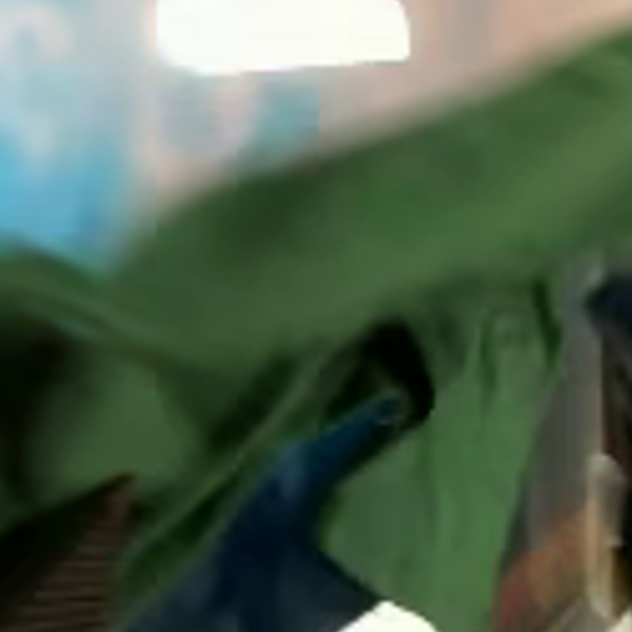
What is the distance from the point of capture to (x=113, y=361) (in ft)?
1.360

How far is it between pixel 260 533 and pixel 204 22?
0.670 ft

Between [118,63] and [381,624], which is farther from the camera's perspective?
[381,624]

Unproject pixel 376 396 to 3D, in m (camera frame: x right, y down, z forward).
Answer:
(0.027, 0.036, 0.542)

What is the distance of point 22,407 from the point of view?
1.258 feet

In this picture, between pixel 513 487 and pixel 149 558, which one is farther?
pixel 513 487

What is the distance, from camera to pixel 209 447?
1.512 ft

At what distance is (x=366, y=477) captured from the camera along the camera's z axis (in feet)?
1.736

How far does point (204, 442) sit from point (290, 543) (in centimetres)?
8.2

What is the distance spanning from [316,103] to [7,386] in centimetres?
20.4

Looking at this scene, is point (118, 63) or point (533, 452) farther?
point (533, 452)

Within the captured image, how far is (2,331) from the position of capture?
1.226 feet

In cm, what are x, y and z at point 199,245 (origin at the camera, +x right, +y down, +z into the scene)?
(-4.2, -2.6, 44.2)

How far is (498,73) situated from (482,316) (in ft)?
0.433

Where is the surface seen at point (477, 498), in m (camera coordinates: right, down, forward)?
(0.083, 0.093, 0.619)

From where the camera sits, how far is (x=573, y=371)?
75.4 centimetres

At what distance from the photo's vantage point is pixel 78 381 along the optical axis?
0.400m

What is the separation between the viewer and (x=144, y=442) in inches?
16.95

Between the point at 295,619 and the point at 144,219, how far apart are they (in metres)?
0.194

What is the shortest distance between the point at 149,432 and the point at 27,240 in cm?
8.4

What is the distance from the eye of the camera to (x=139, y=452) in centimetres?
42.9
